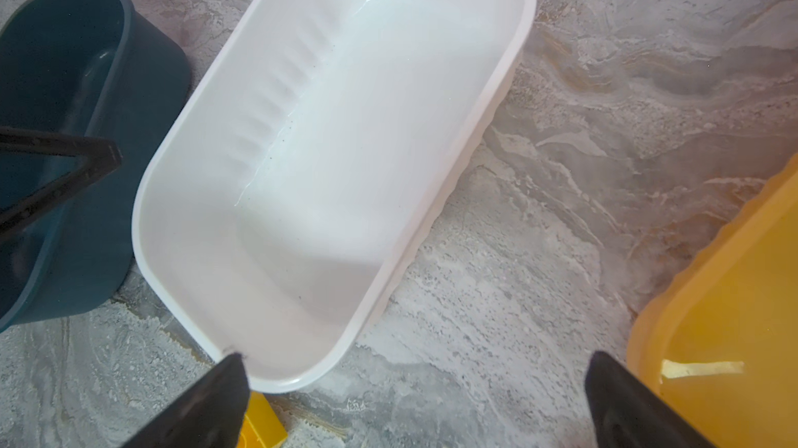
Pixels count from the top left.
Side of the gripper the white tub at (346, 132) is on (as seen in the image): left
Looking at the image, the yellow-orange tub at (796, 301) is positioned relative to the white tub at (346, 132) in this vertical direction: down.
Which way the yellow-orange tub at (796, 301) moves to reach the white tub at (346, 132), left or right in the image: left.
the depth move for the white tub at (346, 132) to reach the yellow-orange tub at (796, 301), relative to the camera, is closer
